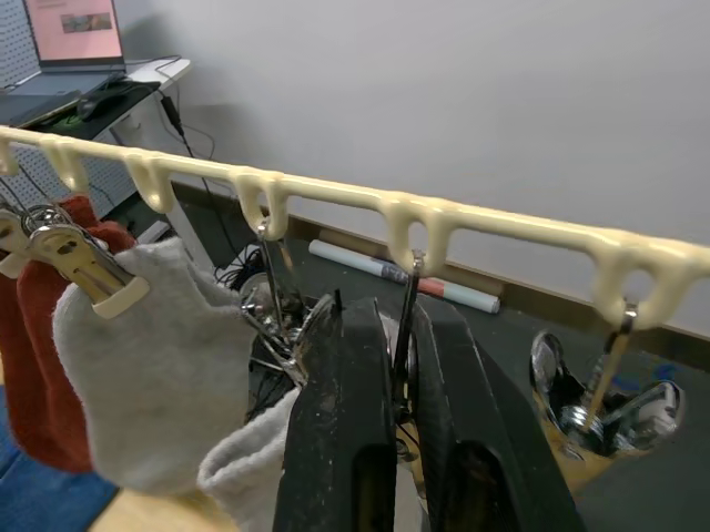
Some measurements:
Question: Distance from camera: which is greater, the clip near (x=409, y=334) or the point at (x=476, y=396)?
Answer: the clip near (x=409, y=334)

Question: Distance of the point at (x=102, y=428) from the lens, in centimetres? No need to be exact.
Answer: 20 centimetres

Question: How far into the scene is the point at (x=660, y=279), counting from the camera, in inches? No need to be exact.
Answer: 3 inches

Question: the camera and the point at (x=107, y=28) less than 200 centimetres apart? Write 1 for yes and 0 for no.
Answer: 1

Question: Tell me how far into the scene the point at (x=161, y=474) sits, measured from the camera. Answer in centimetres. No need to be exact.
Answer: 24 centimetres

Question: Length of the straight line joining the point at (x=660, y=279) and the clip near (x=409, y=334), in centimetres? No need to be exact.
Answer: 5 centimetres

